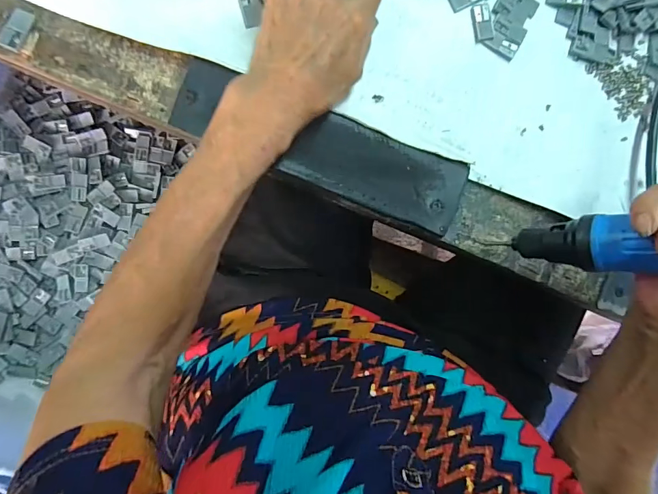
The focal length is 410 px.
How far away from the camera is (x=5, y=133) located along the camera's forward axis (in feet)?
1.401

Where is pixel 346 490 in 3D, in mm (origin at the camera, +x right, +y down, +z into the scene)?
(9, 123, 217)

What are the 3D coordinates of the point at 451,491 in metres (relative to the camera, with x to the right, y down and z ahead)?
(0.070, 0.138, 0.240)

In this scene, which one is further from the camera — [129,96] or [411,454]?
[129,96]

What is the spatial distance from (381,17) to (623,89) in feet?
0.695

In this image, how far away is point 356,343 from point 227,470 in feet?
0.484

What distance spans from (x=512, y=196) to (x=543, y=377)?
0.192 m

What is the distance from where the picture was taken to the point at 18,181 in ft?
1.416

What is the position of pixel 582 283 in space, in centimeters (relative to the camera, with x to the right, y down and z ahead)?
(20.6, 2.9, 32.8)

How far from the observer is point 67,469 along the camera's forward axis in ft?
0.617

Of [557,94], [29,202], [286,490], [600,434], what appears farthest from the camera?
[29,202]

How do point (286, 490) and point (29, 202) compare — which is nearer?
point (286, 490)

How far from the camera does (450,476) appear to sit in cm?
24.7

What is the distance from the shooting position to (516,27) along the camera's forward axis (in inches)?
12.35

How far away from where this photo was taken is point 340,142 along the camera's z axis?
29.2cm

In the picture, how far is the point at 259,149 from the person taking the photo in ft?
0.799

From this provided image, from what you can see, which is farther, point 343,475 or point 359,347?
point 359,347

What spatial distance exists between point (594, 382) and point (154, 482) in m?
0.274

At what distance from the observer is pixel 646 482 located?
26.7 centimetres

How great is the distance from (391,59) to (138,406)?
28.7 centimetres

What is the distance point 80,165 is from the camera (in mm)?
434

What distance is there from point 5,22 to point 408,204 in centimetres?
30.3

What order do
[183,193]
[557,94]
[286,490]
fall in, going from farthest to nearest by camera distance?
[557,94] → [183,193] → [286,490]
